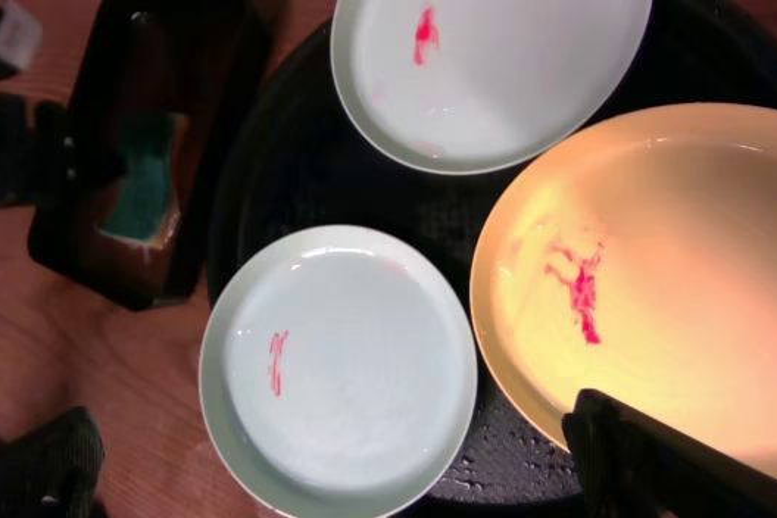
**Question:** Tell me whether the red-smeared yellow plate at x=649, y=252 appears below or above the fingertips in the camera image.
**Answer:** above

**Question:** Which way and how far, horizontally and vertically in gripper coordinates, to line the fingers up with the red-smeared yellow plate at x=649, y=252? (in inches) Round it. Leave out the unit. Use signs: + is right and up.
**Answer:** +7, -1

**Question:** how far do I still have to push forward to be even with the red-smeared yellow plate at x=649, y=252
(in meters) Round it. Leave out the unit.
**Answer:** 0.16

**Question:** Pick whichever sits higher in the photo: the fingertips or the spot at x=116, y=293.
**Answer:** the spot at x=116, y=293

